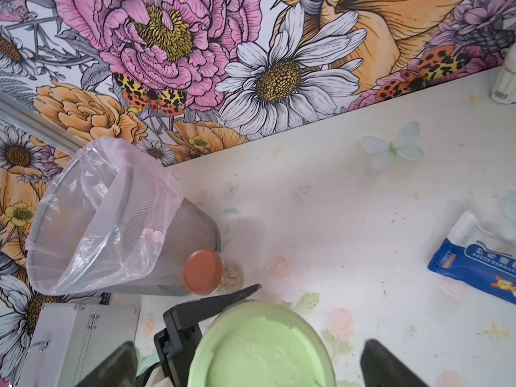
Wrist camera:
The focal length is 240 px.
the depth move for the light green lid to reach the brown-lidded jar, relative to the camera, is farther
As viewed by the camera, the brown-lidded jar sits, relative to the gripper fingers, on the left.
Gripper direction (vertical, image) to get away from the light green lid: up.
